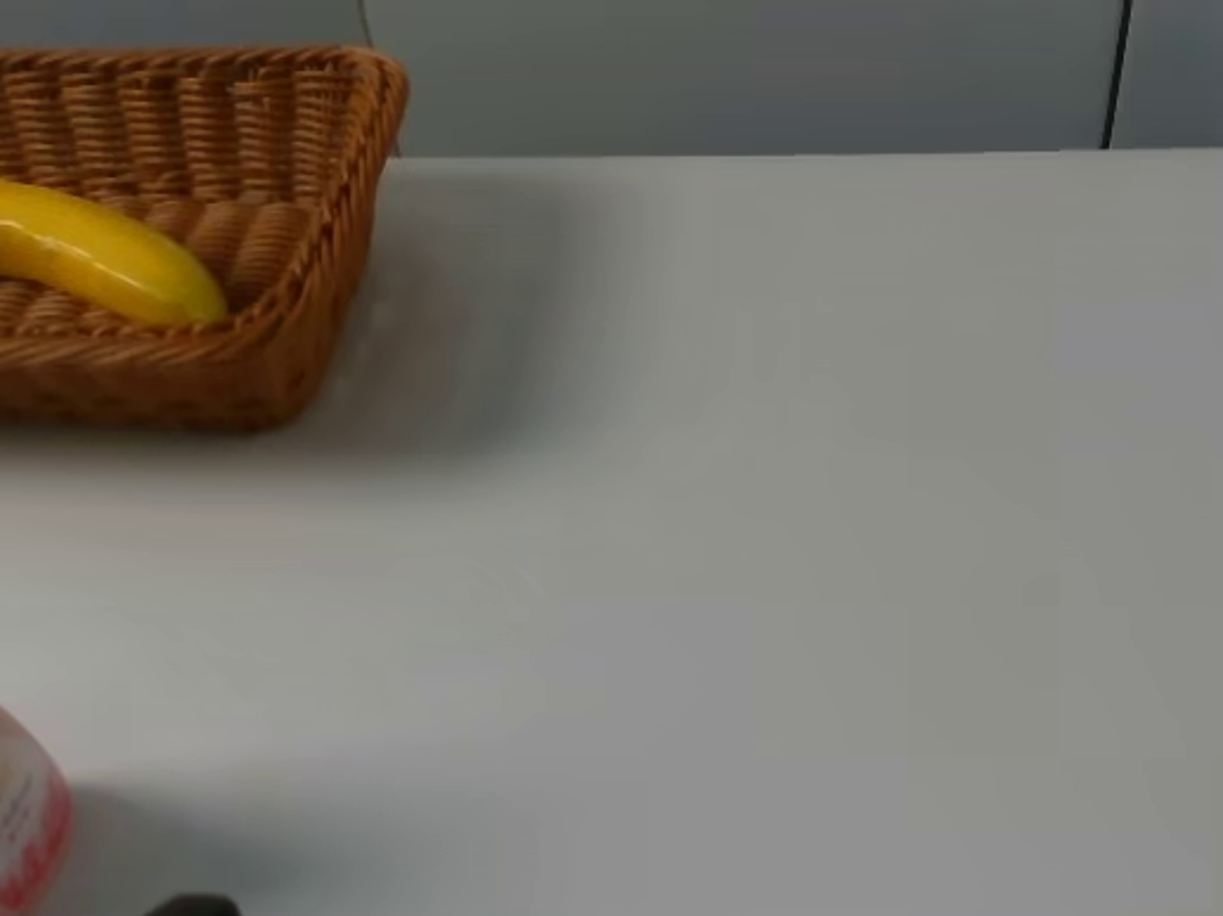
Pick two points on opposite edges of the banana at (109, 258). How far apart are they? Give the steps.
Physical size ~ 3.5 cm
Edges: (95, 301), (124, 216)
Apparent size = sqrt((124 - 95)**2 + (301 - 216)**2) = 90 px
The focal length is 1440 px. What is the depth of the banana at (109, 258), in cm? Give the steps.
Depth = focal length * physical size / apparent size = 1440 * 3.5 / 90 = 56.0 cm
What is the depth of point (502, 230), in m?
0.616
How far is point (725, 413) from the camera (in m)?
0.540
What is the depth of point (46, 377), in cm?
50.0
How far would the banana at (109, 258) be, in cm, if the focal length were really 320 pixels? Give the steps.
Depth = focal length * physical size / apparent size = 320 * 3.5 / 90 = 12.4 cm
